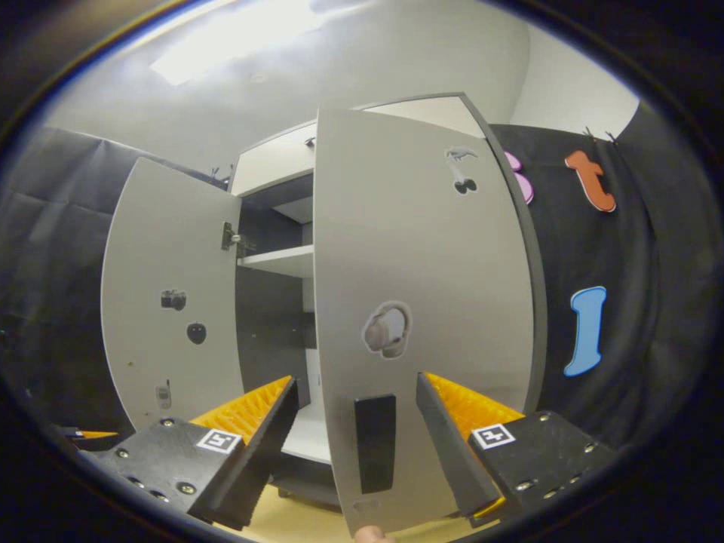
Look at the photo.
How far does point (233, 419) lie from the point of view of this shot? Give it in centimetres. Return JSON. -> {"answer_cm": 8.1}
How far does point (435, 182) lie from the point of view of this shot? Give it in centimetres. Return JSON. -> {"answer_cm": 24.3}
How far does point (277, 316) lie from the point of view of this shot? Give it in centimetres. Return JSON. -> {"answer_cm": 54.1}
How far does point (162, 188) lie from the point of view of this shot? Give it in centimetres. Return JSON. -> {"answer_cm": 26.1}
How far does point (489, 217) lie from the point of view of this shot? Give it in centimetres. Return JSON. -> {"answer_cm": 25.4}
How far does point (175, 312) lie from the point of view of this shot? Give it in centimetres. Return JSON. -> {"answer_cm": 27.5}
